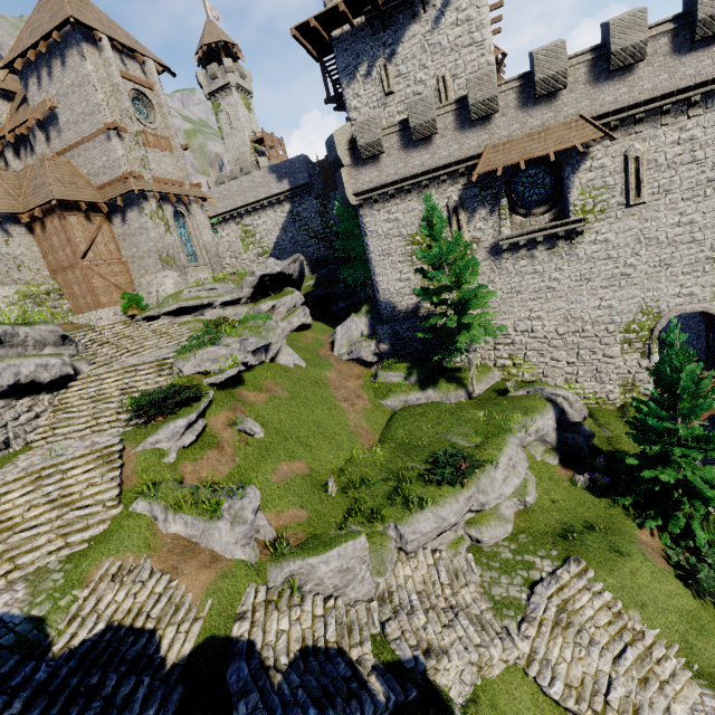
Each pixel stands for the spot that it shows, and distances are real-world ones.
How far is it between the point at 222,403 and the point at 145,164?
1833cm

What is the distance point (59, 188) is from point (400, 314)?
2185 centimetres

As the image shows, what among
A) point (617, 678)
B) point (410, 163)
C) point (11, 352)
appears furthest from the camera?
point (410, 163)

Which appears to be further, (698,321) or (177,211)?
(177,211)

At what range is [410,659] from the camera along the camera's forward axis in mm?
9273

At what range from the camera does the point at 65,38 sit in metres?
20.9

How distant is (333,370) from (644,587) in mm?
16806

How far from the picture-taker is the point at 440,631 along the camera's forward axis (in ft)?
34.4

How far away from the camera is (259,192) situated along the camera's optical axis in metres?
36.9

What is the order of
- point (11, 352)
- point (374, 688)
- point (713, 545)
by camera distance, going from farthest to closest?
point (11, 352), point (713, 545), point (374, 688)

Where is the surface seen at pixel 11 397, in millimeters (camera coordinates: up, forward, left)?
(-1544, 13922, 13465)

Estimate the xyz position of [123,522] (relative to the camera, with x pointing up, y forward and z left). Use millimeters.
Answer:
(-4757, 10320, 6757)

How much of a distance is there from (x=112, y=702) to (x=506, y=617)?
1059 cm

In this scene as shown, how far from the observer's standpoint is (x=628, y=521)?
13.9 meters

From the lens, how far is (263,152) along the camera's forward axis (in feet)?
205

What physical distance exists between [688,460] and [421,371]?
473 inches

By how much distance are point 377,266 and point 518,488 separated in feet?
48.4

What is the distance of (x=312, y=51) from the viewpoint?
25.3 m

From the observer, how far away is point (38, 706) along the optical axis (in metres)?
6.76

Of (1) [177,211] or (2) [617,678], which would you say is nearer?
(2) [617,678]

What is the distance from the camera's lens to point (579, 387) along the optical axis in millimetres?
20516

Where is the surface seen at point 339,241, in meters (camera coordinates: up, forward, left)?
(9.49, 29.33, 1.51)

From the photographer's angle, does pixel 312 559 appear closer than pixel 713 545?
Yes
